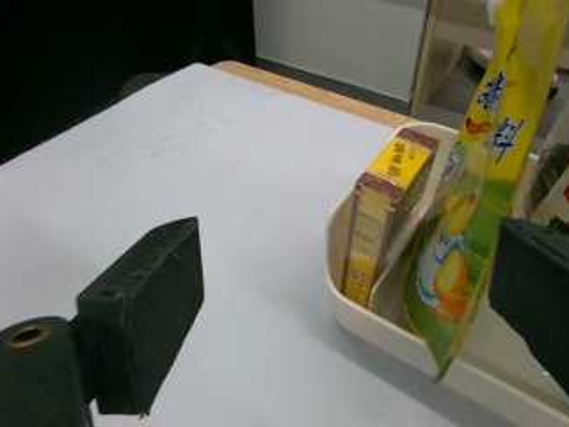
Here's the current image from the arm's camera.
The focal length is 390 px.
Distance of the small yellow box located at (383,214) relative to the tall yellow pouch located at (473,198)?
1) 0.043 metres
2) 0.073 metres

1) 0.043 metres

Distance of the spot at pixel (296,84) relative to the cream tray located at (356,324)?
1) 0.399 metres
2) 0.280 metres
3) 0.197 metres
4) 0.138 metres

1) 0.399 metres

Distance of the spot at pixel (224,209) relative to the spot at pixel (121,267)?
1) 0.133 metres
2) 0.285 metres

2) 0.285 metres

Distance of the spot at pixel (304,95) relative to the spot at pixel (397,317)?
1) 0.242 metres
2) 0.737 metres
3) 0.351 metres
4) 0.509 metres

3) 0.351 metres

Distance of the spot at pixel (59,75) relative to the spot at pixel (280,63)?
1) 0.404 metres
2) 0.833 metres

2) 0.833 metres

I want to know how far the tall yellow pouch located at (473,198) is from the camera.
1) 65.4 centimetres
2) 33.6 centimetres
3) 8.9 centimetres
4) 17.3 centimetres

4) 17.3 centimetres

